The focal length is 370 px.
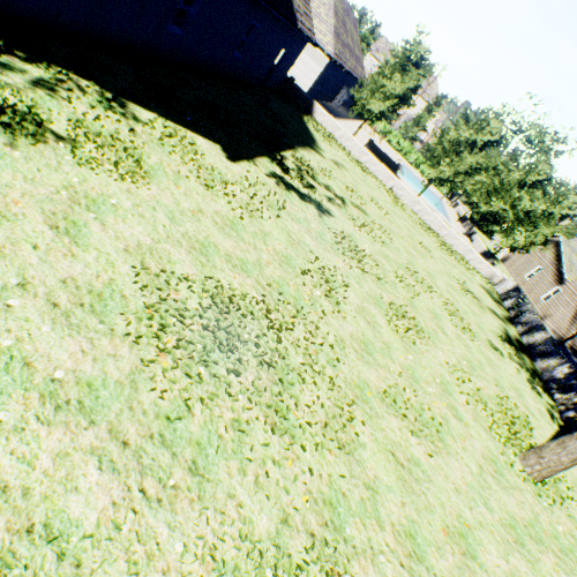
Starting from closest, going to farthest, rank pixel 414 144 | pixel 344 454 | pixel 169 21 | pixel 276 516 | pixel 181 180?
pixel 276 516, pixel 344 454, pixel 181 180, pixel 169 21, pixel 414 144

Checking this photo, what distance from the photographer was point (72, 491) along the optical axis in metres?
3.20

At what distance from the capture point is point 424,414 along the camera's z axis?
26.2 feet

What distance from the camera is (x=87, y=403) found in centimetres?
373

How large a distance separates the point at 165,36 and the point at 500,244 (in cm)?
2436

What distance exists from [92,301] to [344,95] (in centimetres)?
4129

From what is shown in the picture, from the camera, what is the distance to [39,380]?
141 inches

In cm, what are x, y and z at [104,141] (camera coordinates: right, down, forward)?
(-352, -282, 690)

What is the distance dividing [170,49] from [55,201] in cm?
1022

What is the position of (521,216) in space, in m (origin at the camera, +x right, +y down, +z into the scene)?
(15.74, -4.92, 25.21)

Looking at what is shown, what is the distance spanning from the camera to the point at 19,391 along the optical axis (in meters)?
3.41

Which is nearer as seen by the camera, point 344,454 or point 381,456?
point 344,454

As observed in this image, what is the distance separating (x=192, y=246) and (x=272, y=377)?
9.03ft

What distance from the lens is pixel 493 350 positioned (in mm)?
14965

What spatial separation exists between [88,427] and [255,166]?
9468 mm

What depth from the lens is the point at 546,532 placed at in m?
8.03

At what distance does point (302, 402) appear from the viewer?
5.81 meters

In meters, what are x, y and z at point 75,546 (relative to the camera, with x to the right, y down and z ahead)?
(-1.71, 2.06, 2.98)

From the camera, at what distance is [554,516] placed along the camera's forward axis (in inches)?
345

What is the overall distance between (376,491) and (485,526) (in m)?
2.77

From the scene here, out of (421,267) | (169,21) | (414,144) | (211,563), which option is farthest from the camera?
(414,144)

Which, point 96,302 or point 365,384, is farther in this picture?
point 365,384

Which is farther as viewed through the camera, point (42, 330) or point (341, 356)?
point (341, 356)
